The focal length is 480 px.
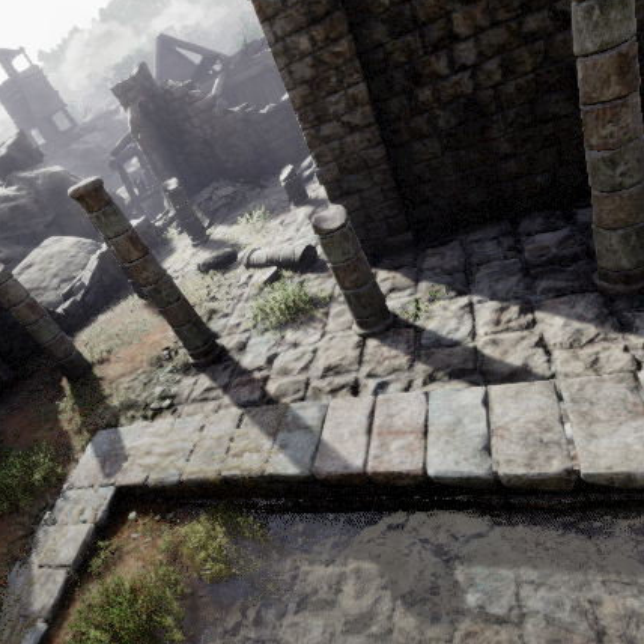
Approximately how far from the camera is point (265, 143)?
63.7 feet

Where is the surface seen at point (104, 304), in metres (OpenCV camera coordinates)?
(-7.14, -0.56, 15.00)

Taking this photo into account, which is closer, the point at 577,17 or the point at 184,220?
the point at 577,17

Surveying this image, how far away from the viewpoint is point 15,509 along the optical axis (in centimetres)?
737

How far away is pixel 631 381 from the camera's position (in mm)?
5314

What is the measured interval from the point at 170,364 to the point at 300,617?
19.4 ft

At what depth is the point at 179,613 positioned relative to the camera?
5.48 m

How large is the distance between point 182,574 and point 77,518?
6.88 ft

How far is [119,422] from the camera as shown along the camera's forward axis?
28.2ft

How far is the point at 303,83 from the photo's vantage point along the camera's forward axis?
8.43 metres

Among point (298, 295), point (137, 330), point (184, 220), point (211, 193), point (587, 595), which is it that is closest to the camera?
point (587, 595)

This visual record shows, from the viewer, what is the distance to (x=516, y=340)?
6866 millimetres

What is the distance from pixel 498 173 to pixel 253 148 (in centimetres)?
1271

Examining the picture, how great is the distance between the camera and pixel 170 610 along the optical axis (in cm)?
552

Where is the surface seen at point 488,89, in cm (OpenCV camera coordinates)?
(262, -375, 841)

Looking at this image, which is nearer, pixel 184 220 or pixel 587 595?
pixel 587 595

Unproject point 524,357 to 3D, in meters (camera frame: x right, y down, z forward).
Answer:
(2.54, 0.47, 6.56)

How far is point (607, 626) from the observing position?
4.19 meters

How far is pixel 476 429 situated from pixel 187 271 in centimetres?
1109

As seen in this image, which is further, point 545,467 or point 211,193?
point 211,193

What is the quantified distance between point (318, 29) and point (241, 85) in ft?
59.3

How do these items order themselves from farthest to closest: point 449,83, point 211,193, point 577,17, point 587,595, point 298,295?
point 211,193 > point 298,295 > point 449,83 > point 577,17 > point 587,595

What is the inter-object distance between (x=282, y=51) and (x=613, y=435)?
7.29 metres
